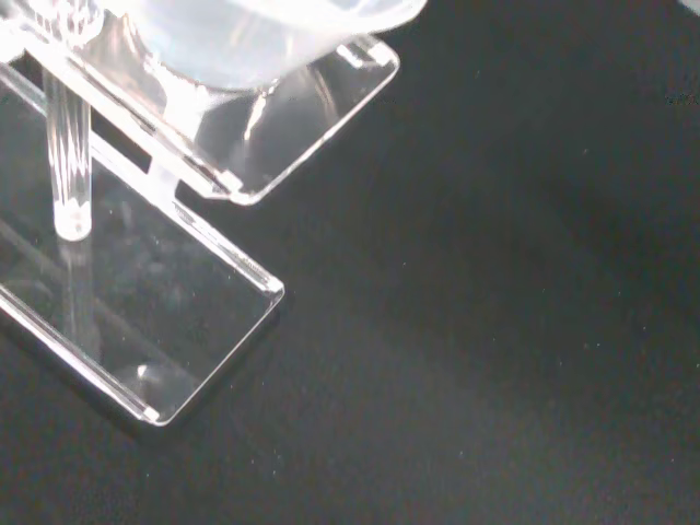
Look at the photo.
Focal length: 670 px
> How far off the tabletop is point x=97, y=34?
It's 17.8 cm up.
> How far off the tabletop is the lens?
The camera is at 31.4 cm.
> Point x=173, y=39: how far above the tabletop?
It's 20.0 cm up.
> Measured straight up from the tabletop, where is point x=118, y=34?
It's 17.9 cm up.
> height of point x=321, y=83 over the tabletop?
It's 17.8 cm up.
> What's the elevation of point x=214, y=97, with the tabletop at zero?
Its height is 18.1 cm.
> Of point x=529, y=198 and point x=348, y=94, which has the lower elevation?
Point x=529, y=198 is lower.
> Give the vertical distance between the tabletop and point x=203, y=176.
It's 17.5 cm up.
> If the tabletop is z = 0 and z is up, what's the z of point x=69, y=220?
Its height is 1.9 cm.
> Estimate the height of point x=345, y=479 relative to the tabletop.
Its height is 0.0 cm.
